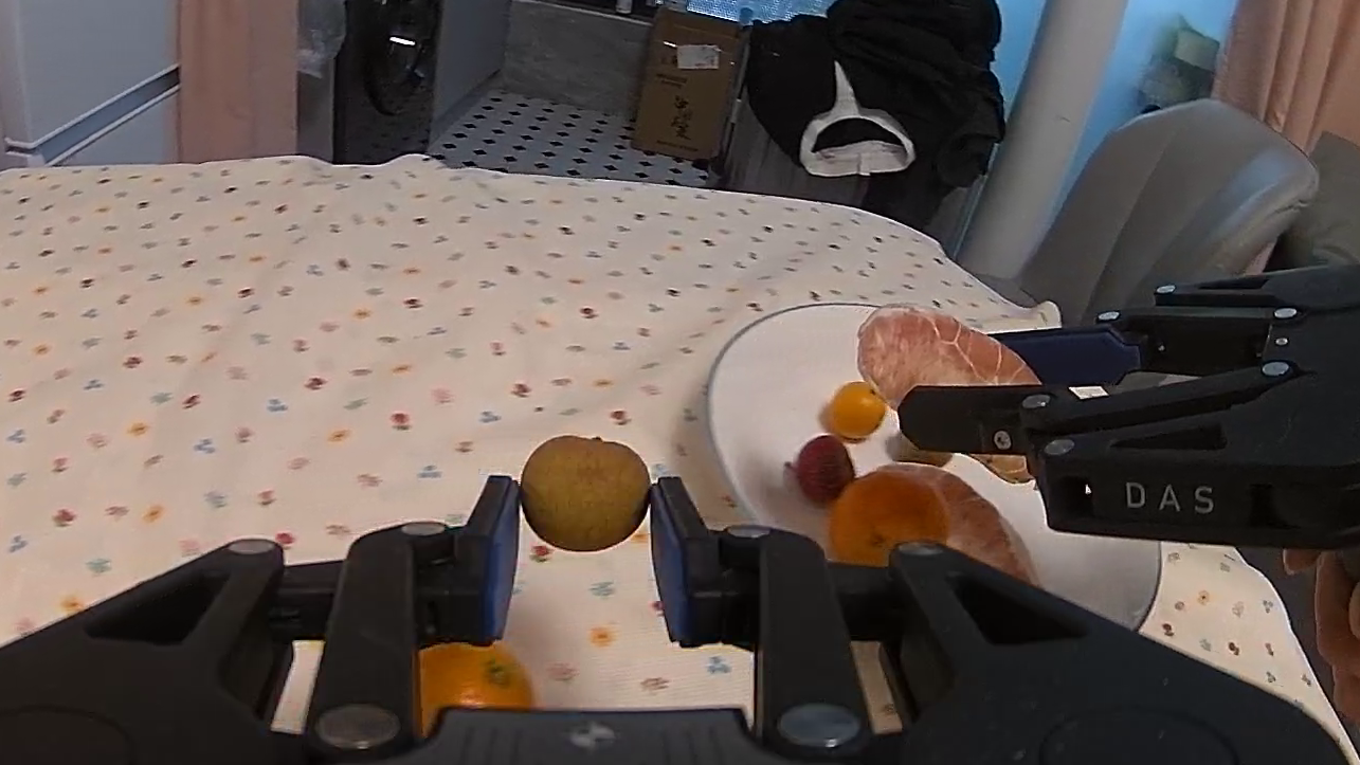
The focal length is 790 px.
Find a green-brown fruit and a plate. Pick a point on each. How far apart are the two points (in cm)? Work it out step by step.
Green-brown fruit: pixel (582, 488), depth: about 14.9 cm
Plate: pixel (782, 368), depth: about 33.3 cm
Gap in the image plane: about 8.5 cm
Depth gap = 33.3 - 14.9 = 18.4 cm
Straight-line distance = sqrt(gap in the image plane^2 + depth gap^2) = sqrt(8.5^2 + 18.4^2) = 20.3 cm
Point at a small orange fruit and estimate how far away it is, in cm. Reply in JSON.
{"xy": [458, 674], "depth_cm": 18.5}
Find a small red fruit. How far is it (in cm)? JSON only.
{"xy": [822, 469], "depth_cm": 28.7}
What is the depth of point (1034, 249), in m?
1.180
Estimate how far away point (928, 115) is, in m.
1.093
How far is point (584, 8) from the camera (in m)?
2.611
